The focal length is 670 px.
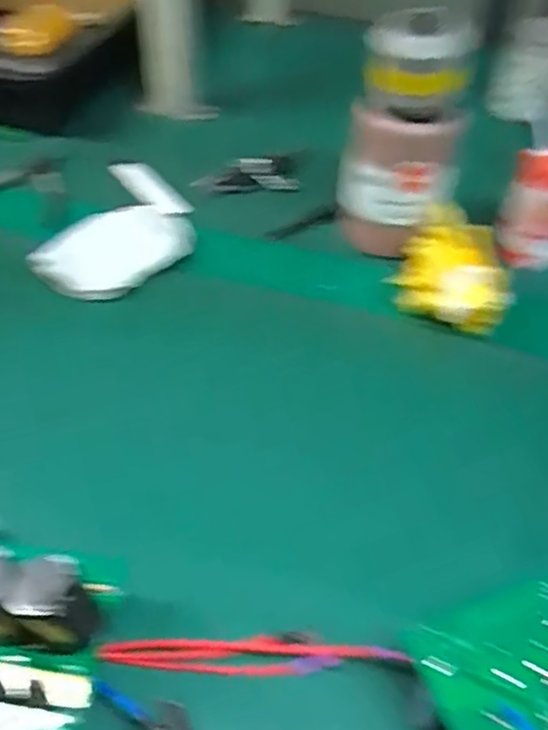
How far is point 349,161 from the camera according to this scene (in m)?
0.624

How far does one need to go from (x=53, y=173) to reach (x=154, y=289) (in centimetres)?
23.3

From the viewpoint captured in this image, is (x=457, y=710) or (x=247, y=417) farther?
(x=247, y=417)

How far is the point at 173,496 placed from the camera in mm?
553

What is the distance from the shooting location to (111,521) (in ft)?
1.794

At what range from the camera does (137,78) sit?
34.21 inches

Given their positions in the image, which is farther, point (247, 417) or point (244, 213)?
point (244, 213)

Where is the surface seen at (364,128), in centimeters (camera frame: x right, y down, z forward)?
(7.9, -20.8, 60.2)

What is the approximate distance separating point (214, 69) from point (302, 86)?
0.381ft

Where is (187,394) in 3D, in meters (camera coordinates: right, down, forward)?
(-0.076, 0.026, 0.580)

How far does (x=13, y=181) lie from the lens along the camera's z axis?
722 mm

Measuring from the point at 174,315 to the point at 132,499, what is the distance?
0.549 ft

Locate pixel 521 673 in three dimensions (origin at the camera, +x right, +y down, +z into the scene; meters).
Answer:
(0.127, 0.159, 0.339)

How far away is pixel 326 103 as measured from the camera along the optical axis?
0.886 m

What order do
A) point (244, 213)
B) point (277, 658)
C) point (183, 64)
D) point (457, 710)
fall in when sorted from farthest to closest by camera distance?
point (183, 64) → point (244, 213) → point (277, 658) → point (457, 710)

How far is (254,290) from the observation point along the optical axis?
2.046 ft

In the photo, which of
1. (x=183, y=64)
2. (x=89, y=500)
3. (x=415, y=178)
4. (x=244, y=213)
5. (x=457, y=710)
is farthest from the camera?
(x=183, y=64)

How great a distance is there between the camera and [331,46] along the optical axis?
0.918 metres

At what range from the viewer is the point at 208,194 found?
73.4 cm

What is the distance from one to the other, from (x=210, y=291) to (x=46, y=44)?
1.885 feet

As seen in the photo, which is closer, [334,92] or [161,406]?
[161,406]

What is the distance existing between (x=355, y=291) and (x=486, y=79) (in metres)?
0.449

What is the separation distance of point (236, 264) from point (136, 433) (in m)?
0.192
